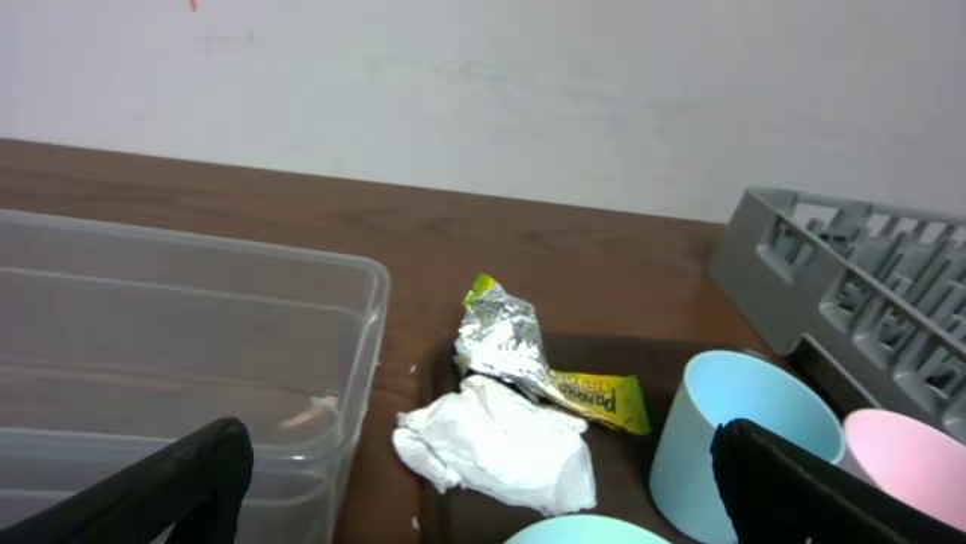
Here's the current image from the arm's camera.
Input: If you push the blue cup seen at (735,386) sideways from its right side, as seen from the camera, does it move away from the gripper or toward the gripper?
Output: Toward the gripper.
Input: From the camera's perspective, should a hand pushing the blue cup seen at (735,386) sideways away from the gripper start on its left or right side?
Output: Left.
